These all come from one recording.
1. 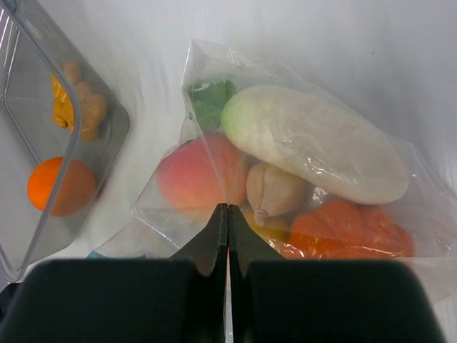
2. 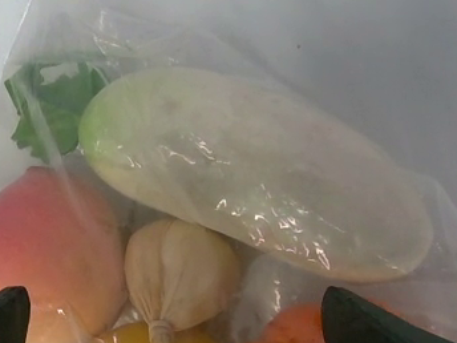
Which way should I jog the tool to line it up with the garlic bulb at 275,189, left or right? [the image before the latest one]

right

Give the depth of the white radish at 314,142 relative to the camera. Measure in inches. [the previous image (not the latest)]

7.1in

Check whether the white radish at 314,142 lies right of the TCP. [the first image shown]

yes

